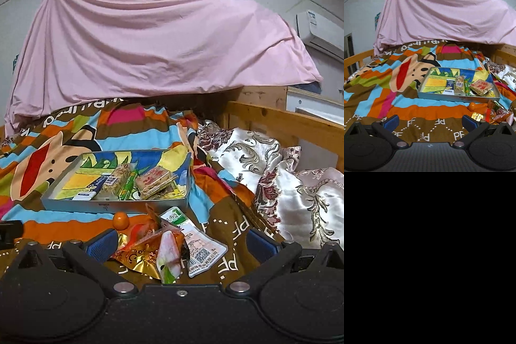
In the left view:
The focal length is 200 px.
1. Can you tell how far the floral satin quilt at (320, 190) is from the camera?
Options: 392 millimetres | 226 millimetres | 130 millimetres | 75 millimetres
226 millimetres
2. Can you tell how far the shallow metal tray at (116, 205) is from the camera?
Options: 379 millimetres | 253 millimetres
379 millimetres
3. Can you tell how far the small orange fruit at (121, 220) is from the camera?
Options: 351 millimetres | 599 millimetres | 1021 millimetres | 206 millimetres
351 millimetres
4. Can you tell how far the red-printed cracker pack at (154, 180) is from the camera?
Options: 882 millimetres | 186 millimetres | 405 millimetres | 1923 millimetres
405 millimetres
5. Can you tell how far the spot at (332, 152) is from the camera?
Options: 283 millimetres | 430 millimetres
283 millimetres
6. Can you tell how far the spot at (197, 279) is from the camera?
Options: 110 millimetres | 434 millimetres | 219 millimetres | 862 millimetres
219 millimetres
